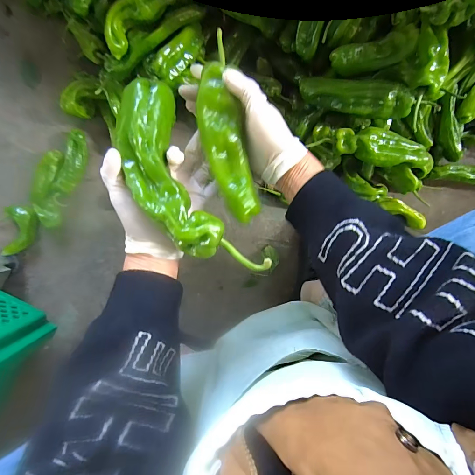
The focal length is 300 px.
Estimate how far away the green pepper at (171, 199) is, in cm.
32.3
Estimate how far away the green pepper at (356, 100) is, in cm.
51.5
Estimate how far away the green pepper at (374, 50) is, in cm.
48.9
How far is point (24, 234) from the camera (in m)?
0.621
